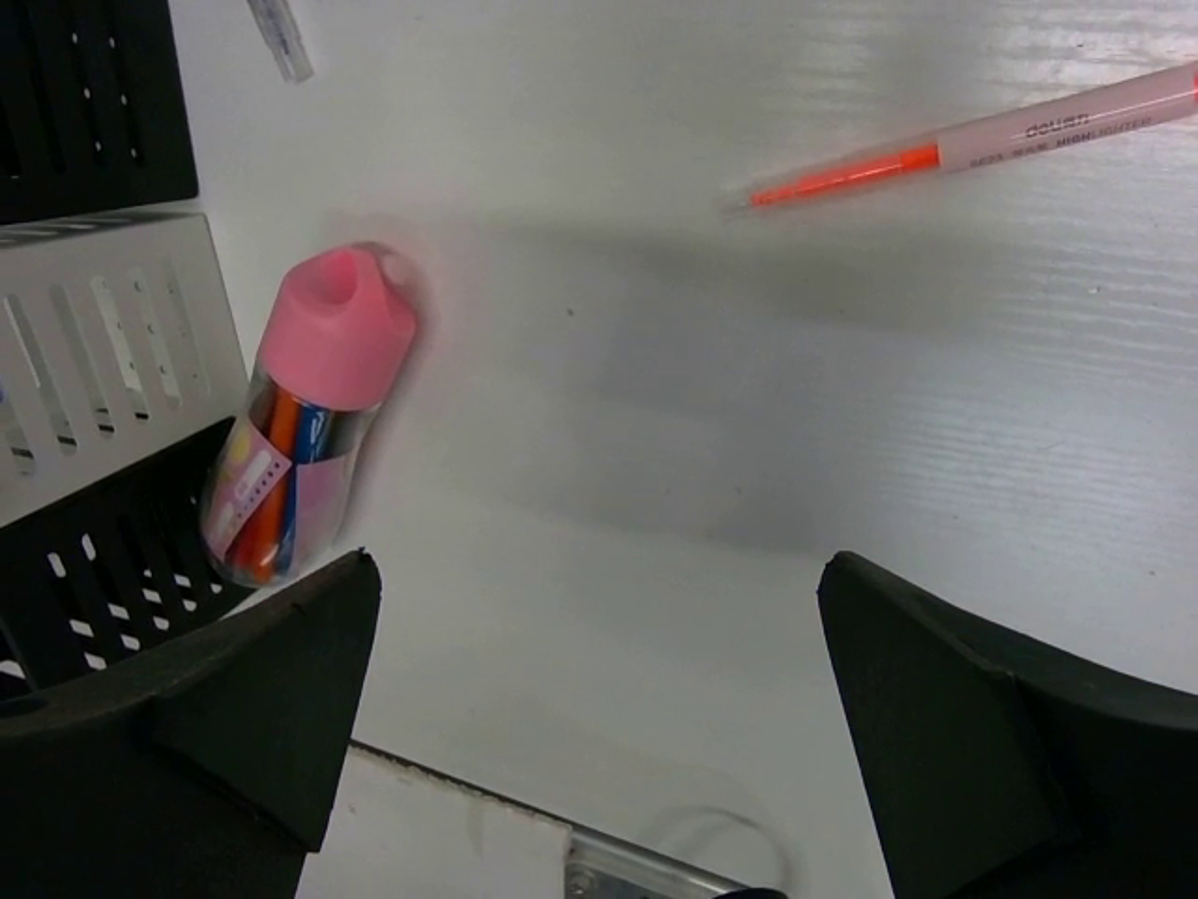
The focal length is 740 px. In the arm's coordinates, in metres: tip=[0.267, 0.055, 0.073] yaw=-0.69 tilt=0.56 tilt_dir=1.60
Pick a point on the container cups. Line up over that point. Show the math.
Container cups: pixel (94, 375)
Where the gripper would land: (712, 411)
Offset right in the image ≈ -0.185 m
Offset up in the image ≈ 0.007 m
Image right, in the arm's axes = (cos(yaw), sin(yaw)) = (cos(-0.69), sin(-0.69)) = (0.771, -0.637)
Image up, in the arm's axes = (-sin(yaw), cos(yaw)) = (0.637, 0.771)
Move = offset right × image right + offset up × image up = -0.185 × (0.771, -0.637) + 0.007 × (0.637, 0.771) = (-0.138, 0.123) m
New position = tip + move = (0.267, 0.055) + (-0.138, 0.123) = (0.129, 0.178) m
Length of the move = √((-0.138)² + 0.123²) = 0.185 m
Lined up already (within 0.02 m)? 0.185 ≥ 0.02, so no
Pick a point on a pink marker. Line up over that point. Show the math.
Pink marker: pixel (1067, 124)
Where the gripper would land: (712, 411)
Offset right in the image ≈ 0.076 m
Offset up in the image ≈ 0.081 m
Image right, in the arm's axes = (cos(yaw), sin(yaw)) = (cos(-0.69), sin(-0.69)) = (0.771, -0.637)
Image up, in the arm's axes = (-sin(yaw), cos(yaw)) = (0.637, 0.771)
Move = offset right × image right + offset up × image up = 0.076 × (0.771, -0.637) + 0.081 × (0.637, 0.771) = (0.110, 0.014) m
New position = tip + move = (0.267, 0.055) + (0.110, 0.014) = (0.377, 0.069) m
Length of the move = √(0.110² + 0.014²) = 0.111 m
Lined up already (within 0.02 m)? 0.111 ≥ 0.02, so no
